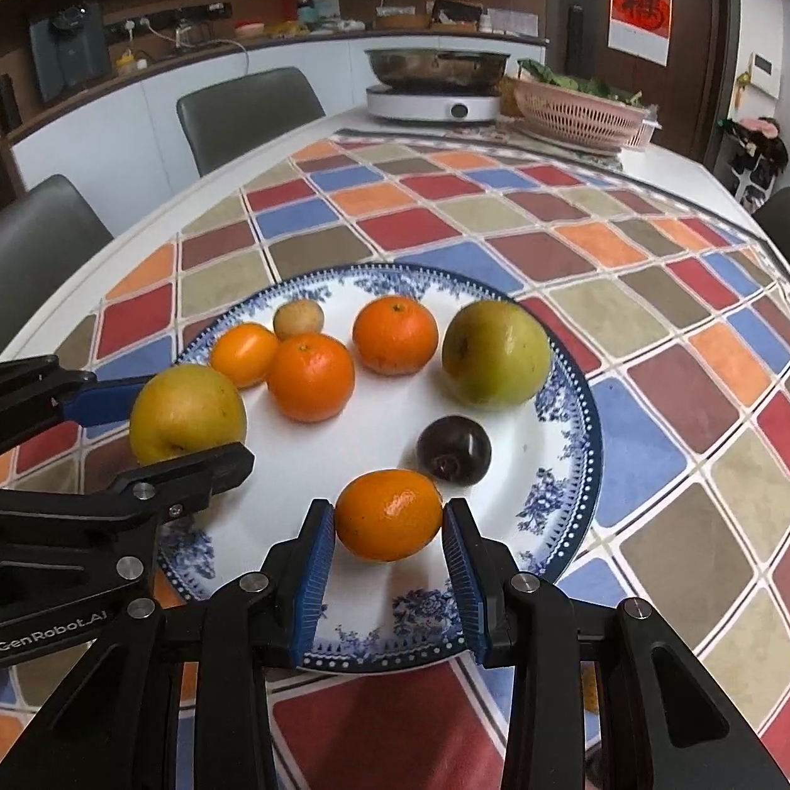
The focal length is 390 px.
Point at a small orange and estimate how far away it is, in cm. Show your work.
Pixel: (387, 512)
Edge pixels: (383, 470), (394, 560)
Apparent size = √((394 − 383)² + (560 − 470)²) = 91 px
Actual size ≈ 2.8 cm
Distance from the camera = focal length × actual size / apparent size = 390 × 2.8 / 91 = 12.0 cm
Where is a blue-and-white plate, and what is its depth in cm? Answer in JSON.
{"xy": [387, 615], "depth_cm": 11.9}
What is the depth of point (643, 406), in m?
0.18
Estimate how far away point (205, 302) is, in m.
0.25
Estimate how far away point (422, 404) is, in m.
0.18
